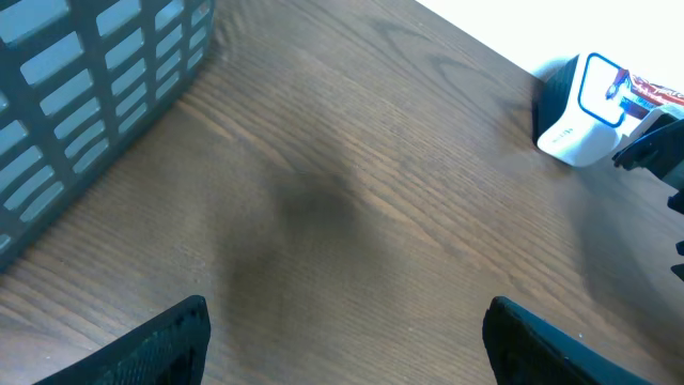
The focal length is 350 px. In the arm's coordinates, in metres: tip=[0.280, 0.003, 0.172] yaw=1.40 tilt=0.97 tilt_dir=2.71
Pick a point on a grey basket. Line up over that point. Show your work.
Grey basket: pixel (100, 57)
Where the gripper would land: (249, 346)
Offset right in the image ≈ -0.100 m
Offset up in the image ≈ 0.116 m
Image right, in the arm's axes = (cos(yaw), sin(yaw)) = (cos(1.40), sin(1.40)) = (0.170, 0.985)
Image up, in the arm's axes = (-sin(yaw), cos(yaw)) = (-0.985, 0.170)
Move = offset right × image right + offset up × image up = -0.100 × (0.170, 0.985) + 0.116 × (-0.985, 0.170) = (-0.131, -0.079) m
Target = tip + move = (0.280, 0.003) + (-0.131, -0.079) = (0.149, -0.076) m
Length of the move = √((-0.131)² + (-0.079)²) = 0.153 m
Lined up to begin with (within 0.02 m)? 0.153 ≥ 0.02, so no
